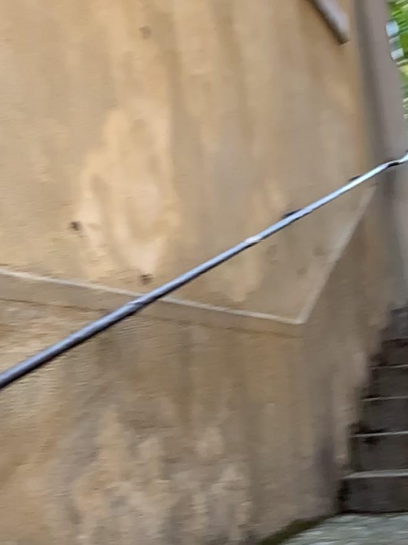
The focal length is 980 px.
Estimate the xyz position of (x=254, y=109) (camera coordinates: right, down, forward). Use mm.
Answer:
(197, -638, 3879)

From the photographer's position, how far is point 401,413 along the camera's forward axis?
451cm

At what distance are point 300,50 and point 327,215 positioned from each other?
32.6 inches

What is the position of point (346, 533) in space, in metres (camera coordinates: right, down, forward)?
(0.45, 0.82, 3.10)

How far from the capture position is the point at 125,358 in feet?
8.00

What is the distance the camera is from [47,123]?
228 cm

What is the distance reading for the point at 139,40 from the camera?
2.88 metres

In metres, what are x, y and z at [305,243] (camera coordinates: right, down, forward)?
(0.42, -0.12, 4.15)

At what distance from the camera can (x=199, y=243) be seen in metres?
3.10

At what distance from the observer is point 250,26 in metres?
3.98

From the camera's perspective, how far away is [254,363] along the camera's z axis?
3.35 meters

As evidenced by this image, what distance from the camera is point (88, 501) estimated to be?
7.06ft

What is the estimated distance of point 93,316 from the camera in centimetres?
229
